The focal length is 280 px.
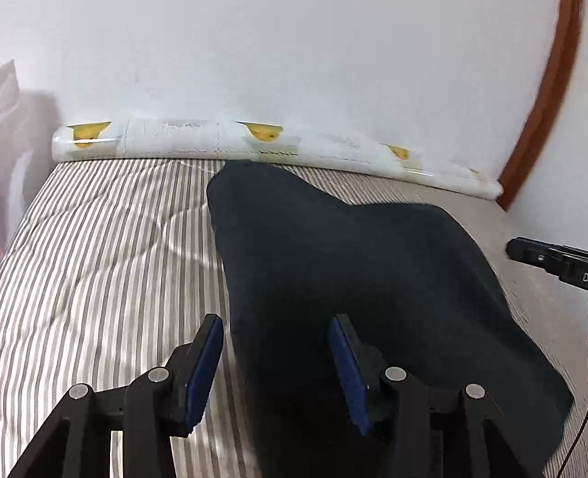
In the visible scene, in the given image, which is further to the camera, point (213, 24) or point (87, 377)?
point (213, 24)

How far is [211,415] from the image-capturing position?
0.131 meters

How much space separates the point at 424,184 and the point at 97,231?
490mm

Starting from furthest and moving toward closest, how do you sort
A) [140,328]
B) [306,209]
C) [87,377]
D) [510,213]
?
[510,213] → [306,209] → [140,328] → [87,377]

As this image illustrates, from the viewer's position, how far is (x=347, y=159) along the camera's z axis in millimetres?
398

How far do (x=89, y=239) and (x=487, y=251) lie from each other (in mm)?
495

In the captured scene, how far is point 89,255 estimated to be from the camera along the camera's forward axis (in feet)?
0.617

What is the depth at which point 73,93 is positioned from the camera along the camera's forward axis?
26.3 centimetres

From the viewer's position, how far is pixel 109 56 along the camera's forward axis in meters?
0.254

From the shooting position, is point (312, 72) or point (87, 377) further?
point (312, 72)

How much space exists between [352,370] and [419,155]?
47.3 centimetres

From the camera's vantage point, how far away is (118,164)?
0.961ft

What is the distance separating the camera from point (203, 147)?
1.078ft

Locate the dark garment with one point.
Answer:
[372,279]

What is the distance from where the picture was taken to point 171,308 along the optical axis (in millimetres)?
179

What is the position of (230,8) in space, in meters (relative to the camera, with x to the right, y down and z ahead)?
(-0.076, -0.301, 0.266)

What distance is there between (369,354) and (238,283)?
9.1cm

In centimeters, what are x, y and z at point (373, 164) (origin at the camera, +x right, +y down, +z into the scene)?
(12.3, -11.5, 41.2)
